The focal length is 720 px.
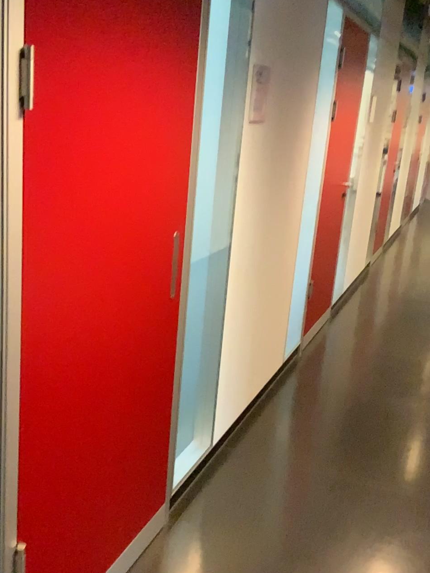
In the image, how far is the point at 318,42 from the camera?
383 centimetres

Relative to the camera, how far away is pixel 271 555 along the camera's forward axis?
2.57 meters

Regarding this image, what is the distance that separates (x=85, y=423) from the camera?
1970 millimetres

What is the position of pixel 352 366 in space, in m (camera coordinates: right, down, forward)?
(0.89, 0.52, 4.64)

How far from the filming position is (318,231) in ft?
15.4

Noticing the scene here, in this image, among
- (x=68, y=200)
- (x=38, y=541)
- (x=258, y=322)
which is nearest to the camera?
(x=68, y=200)

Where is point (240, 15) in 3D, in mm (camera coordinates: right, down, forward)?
(100, -1043, 2785)

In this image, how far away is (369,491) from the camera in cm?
309

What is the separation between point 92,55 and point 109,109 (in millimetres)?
155

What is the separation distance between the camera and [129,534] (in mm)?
2419

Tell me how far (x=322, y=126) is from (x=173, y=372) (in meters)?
2.24

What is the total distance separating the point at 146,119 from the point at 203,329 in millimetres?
1108

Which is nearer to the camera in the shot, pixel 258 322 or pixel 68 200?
pixel 68 200

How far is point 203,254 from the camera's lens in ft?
9.39

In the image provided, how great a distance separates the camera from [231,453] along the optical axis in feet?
10.9

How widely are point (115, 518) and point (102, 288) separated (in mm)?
813

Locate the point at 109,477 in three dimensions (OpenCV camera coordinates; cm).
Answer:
(-32, 58, 218)

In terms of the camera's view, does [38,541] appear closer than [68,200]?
No

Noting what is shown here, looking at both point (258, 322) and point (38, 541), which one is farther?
point (258, 322)

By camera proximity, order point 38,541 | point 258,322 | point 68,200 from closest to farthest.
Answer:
point 68,200, point 38,541, point 258,322

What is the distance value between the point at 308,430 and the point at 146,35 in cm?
230

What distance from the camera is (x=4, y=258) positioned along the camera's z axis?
4.90 feet

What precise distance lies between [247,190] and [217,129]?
0.36 metres
